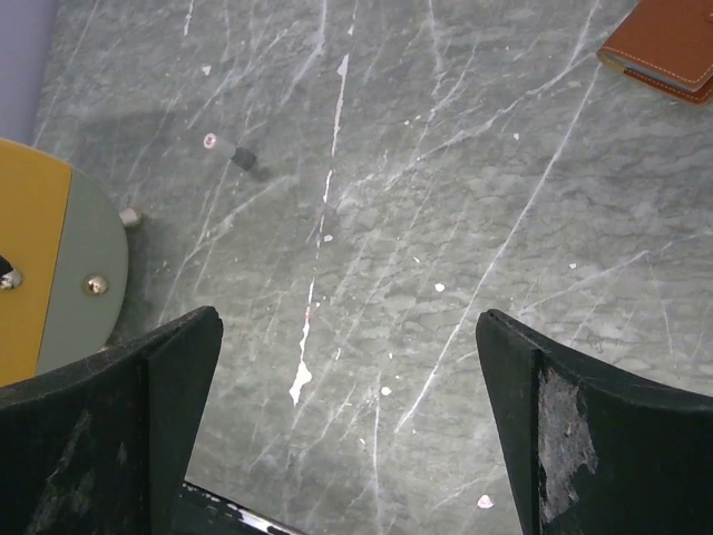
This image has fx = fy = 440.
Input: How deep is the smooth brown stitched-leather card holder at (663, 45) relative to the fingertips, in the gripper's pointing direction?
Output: 21.1 cm ahead.
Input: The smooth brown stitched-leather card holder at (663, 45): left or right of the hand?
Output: The smooth brown stitched-leather card holder at (663, 45)? right.
